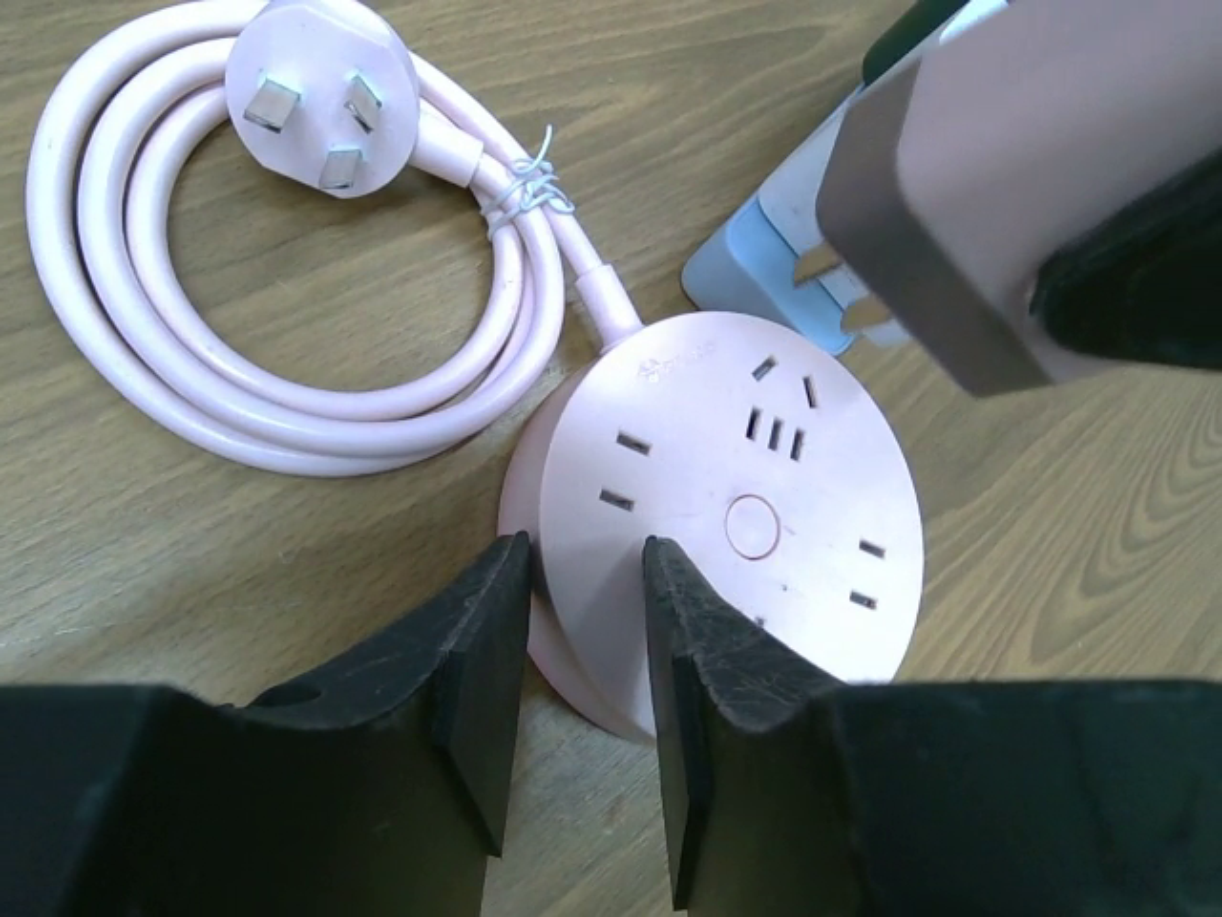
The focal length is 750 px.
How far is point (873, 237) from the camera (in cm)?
8.8
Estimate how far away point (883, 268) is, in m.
0.091
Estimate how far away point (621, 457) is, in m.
0.159
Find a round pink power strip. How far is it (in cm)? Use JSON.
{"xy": [715, 434], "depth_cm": 16.9}
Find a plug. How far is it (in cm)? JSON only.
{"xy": [319, 75], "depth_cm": 14.5}
